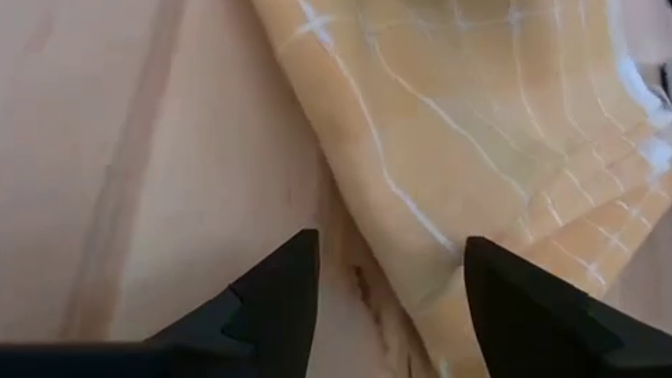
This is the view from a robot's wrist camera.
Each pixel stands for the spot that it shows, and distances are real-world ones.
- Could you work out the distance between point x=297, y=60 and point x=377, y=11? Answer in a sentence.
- I'd say 1.9 in.
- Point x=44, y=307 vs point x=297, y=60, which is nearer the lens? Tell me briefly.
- Point x=44, y=307, by the look of it.
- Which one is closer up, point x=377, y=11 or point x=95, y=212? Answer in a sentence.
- Pretty sure it's point x=95, y=212.
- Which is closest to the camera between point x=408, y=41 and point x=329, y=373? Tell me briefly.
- Point x=329, y=373, it seems.
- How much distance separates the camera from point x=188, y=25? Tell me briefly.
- Roughly 4.9 in from the viewpoint.
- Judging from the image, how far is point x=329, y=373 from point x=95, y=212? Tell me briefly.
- About 3.0 in, straight-line.
